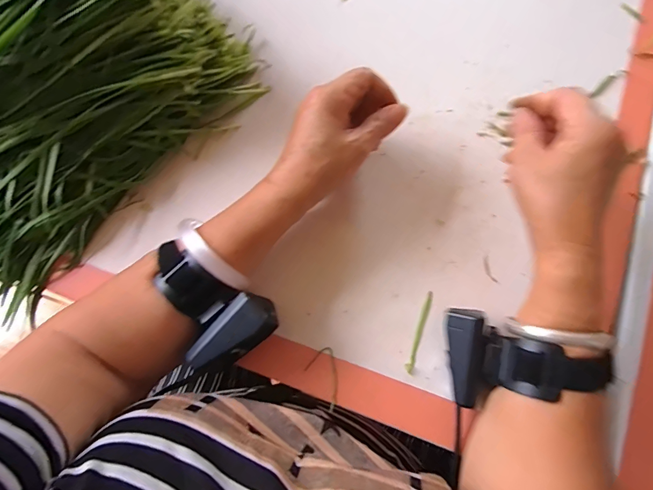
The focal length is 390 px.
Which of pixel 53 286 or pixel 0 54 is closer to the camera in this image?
pixel 0 54

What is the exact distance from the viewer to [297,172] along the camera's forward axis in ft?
0.945

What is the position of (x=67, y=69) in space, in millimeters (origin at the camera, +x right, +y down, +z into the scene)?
(-200, -135, 302)

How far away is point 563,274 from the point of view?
0.819 ft

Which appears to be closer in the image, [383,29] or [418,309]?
[418,309]

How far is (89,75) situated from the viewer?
30.7 cm

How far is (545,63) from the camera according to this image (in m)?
0.389

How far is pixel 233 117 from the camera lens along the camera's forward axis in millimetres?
382

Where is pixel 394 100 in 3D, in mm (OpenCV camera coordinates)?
(55, -116, 316)

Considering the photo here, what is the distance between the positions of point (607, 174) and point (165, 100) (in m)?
0.342

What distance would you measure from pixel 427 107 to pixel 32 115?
0.343 m

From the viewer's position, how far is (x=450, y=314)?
0.997 feet

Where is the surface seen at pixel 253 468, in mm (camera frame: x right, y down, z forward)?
(-41, 126, 222)

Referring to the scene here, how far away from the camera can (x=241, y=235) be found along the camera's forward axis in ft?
0.945

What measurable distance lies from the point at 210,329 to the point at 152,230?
0.427 feet

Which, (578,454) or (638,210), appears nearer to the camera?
(578,454)

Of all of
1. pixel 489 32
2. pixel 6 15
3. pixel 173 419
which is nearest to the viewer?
pixel 173 419

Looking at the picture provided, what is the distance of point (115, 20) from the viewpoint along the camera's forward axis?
294 millimetres

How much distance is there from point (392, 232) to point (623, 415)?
0.234m

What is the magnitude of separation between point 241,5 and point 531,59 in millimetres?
304

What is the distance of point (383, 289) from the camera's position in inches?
13.50

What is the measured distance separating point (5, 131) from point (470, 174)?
0.395 meters

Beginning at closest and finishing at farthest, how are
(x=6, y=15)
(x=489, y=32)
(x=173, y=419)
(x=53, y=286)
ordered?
(x=173, y=419) → (x=6, y=15) → (x=53, y=286) → (x=489, y=32)
